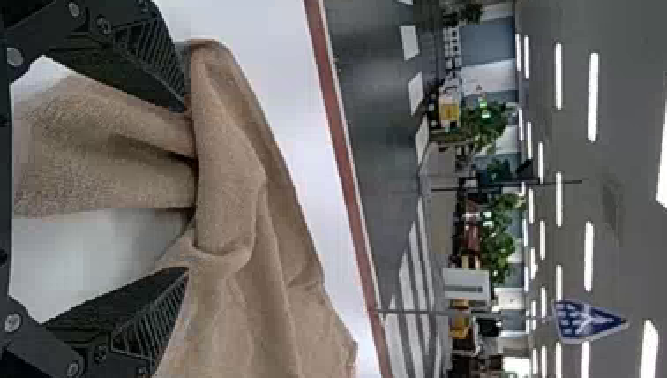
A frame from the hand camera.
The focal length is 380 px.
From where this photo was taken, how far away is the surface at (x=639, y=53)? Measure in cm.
About 403.4 centimeters.

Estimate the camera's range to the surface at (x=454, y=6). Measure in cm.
About 1254.6 centimeters.

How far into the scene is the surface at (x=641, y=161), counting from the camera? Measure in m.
About 4.154 meters.

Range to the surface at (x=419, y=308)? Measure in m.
About 5.819 meters.

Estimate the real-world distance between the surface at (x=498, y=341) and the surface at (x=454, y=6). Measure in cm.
About 1044.3 centimeters.

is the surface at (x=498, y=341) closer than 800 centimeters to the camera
No.

